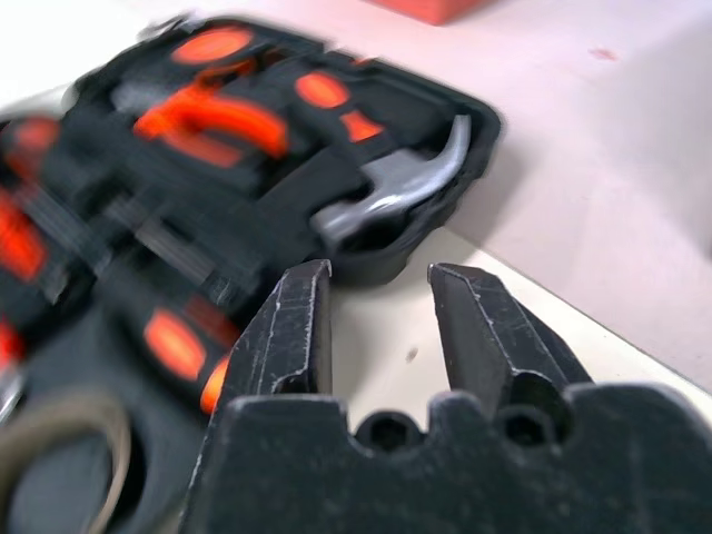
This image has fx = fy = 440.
**Question:** The surface at [593, 79] is it farther from camera than the surface at [325, 443]?
**Answer:** Yes.

**Question:** Where in the image do you see the hammer, and how far from the camera (in centimetres)? Not visible? Then just say "unknown".
**Answer:** [401, 189], 19.8cm

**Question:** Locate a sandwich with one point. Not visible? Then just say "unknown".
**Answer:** unknown

**Question:** How far back from the lens is the surface at [240, 159], in centimetres? Tell me briefly.
**Answer:** Its depth is about 21.9cm.

